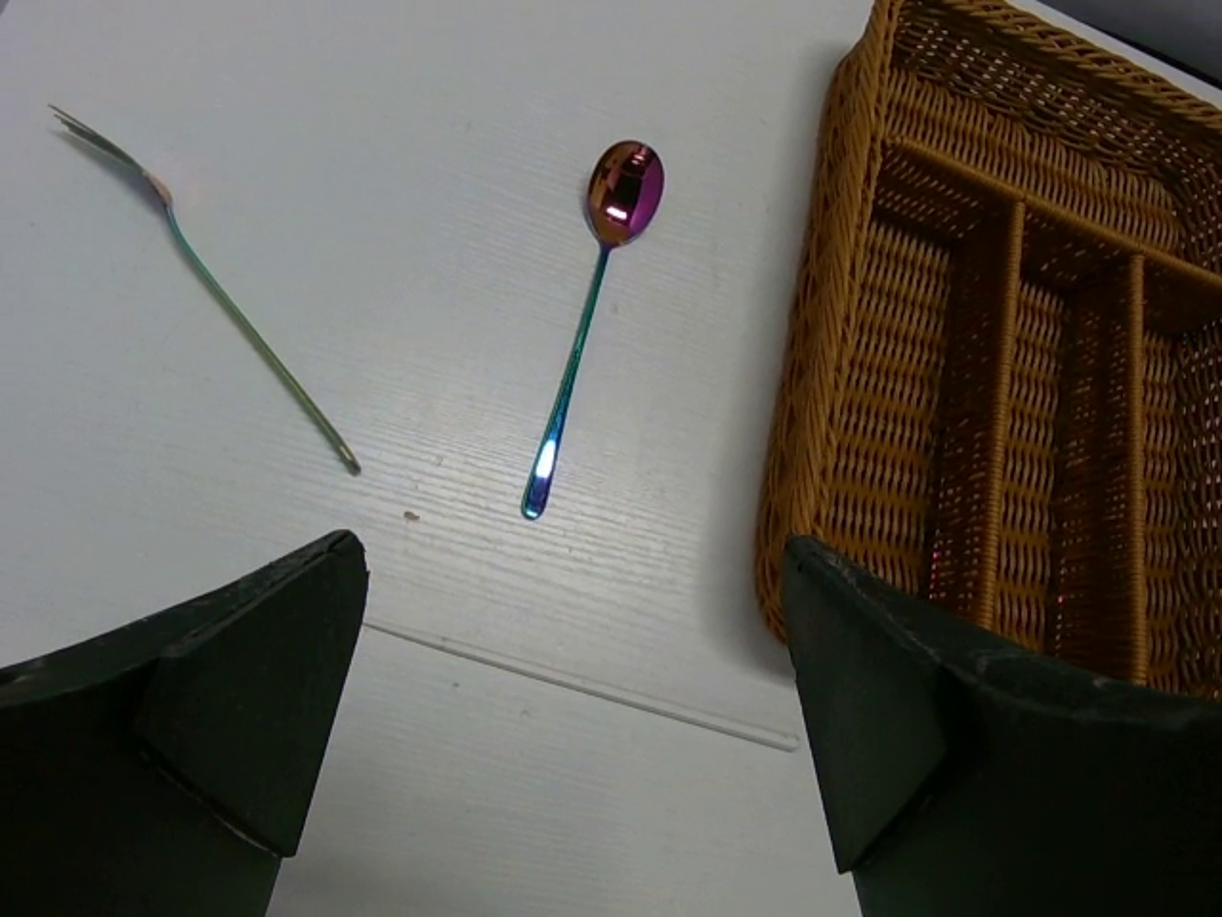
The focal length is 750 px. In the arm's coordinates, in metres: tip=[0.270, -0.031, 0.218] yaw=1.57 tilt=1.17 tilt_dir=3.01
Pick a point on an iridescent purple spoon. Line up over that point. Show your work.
Iridescent purple spoon: pixel (625, 182)
Spot straight below the gripper: (454, 620)
Gap right in the image ≈ 0.075 m
Gap up in the image ≈ 0.228 m
Image right, in the arm's axes = (cos(yaw), sin(yaw)) = (cos(1.57), sin(1.57)) = (0.001, 1.000)
Image up, in the arm's axes = (-sin(yaw), cos(yaw)) = (-1.000, 0.001)
Move = gap right × image right + gap up × image up = 0.075 × (0.001, 1.000) + 0.228 × (-1.000, 0.001) = (-0.228, 0.075) m
Target = tip + move = (0.270, -0.031) + (-0.228, 0.075) = (0.042, 0.044) m
Distance to move = √((-0.228)² + 0.075²) = 0.240 m
Lined up before moving (within 0.02 m)? 0.240 ≥ 0.02, so no
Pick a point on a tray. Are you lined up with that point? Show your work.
Tray: pixel (999, 419)
Spot straight below the gripper: (454, 620)
Gap right in the image ≈ 0.264 m
Gap up in the image ≈ 0.101 m
Image right, in the arm's axes = (cos(yaw), sin(yaw)) = (cos(1.57), sin(1.57)) = (0.001, 1.000)
Image up, in the arm's axes = (-sin(yaw), cos(yaw)) = (-1.000, 0.001)
Move = gap right × image right + gap up × image up = 0.264 × (0.001, 1.000) + 0.101 × (-1.000, 0.001) = (-0.101, 0.264) m
Target = tip + move = (0.270, -0.031) + (-0.101, 0.264) = (0.169, 0.233) m
Distance to move = √((-0.101)² + 0.264²) = 0.283 m
Lined up (within 0.02 m)? 0.283 ≥ 0.02, so no
